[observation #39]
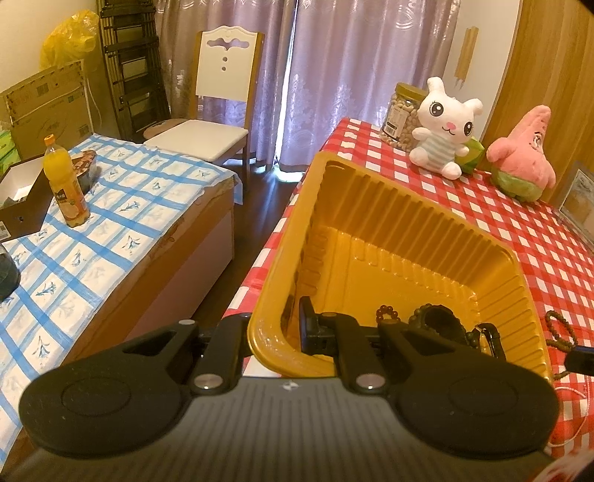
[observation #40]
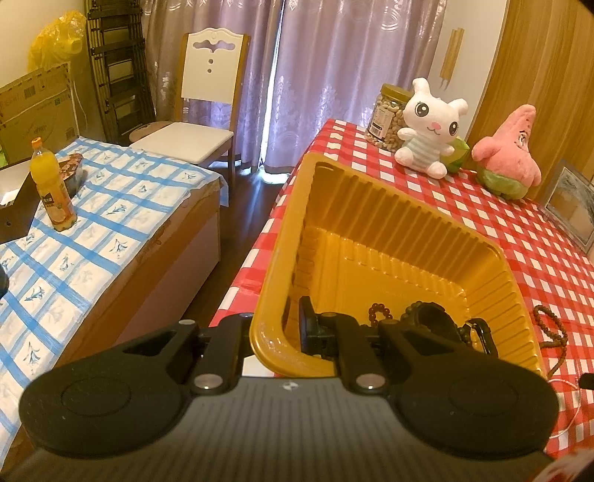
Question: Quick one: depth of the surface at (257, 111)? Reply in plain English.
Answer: Estimated at 1497 millimetres.

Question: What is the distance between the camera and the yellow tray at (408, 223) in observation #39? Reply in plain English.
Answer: It's about 262 millimetres away.

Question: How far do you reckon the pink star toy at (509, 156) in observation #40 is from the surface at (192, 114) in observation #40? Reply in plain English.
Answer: 1710 millimetres or so.

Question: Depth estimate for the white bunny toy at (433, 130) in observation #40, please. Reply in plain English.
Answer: Its depth is about 446 millimetres.

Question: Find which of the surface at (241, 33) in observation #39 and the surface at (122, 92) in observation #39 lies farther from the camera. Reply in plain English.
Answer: My answer is the surface at (122, 92) in observation #39.

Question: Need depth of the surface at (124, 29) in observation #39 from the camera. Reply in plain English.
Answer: That's 1165 millimetres.

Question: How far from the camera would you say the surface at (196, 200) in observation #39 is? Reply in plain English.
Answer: Roughly 768 millimetres.

